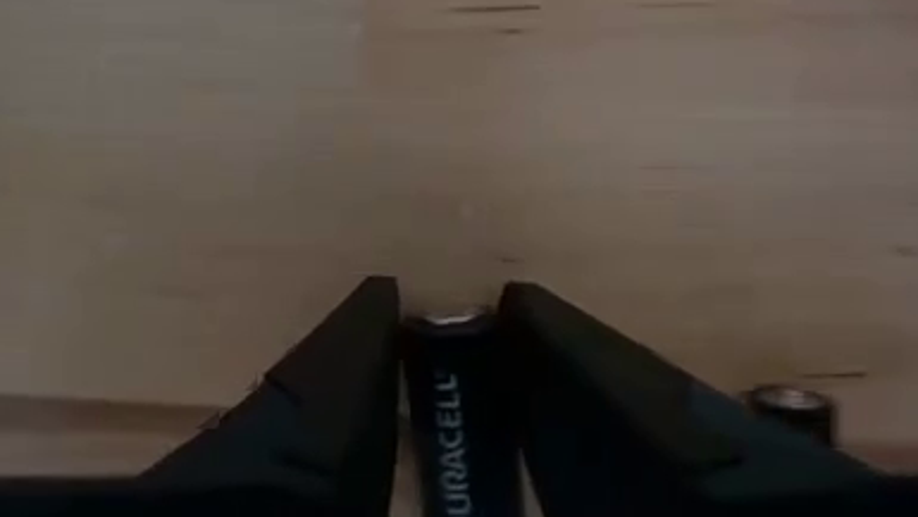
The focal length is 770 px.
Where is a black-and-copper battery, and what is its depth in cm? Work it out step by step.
Location: (449, 444)
Edges: (418, 463), (518, 452)
Apparent span = sqrt((518 - 418)^2 + (463 - 452)^2) = 101 px
True span ≈ 1.2 cm
Distance from the camera = focal length * true span / apparent span = 770 * 1.2 / 101 = 9.1 cm
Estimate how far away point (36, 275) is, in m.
0.107
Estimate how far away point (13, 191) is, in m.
0.106
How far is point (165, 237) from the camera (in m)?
0.106
